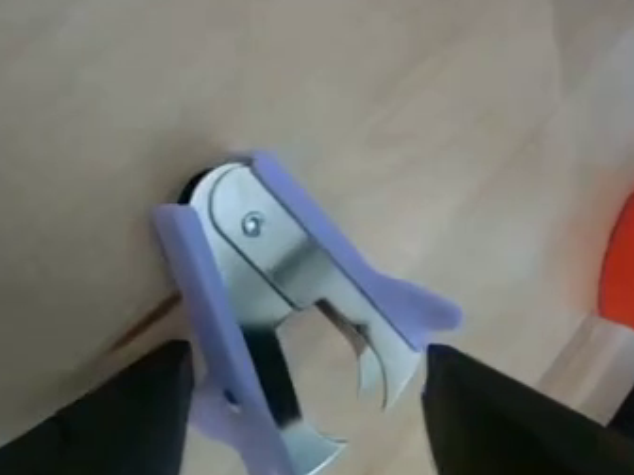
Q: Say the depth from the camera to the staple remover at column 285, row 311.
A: About 4.0 inches from the camera.
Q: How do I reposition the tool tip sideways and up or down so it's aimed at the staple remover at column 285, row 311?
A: Slide 0.1 inches to the left and 0.5 inches up.
